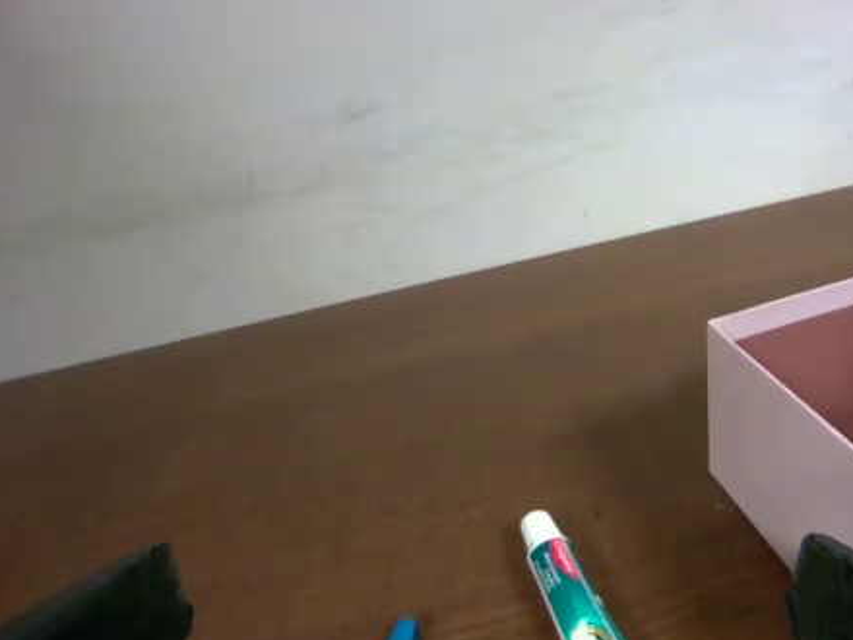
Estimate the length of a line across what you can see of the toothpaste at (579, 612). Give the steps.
Actual size ~ 2.1 cm
Endpoints: (554, 628), (599, 601)
Apparent size = sqrt((599 - 554)**2 + (628 - 601)**2) = 52 px
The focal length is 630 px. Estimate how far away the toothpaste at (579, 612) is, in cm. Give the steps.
Distance from the camera = focal length * actual size / apparent size = 630 * 2.1 / 52 = 25.4 cm
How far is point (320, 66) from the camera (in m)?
0.507
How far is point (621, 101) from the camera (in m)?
0.553
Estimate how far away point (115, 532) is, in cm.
38.3
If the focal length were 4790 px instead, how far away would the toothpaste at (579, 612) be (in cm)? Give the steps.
Distance from the camera = focal length * actual size / apparent size = 4790 * 2.1 / 52 = 193.4 cm
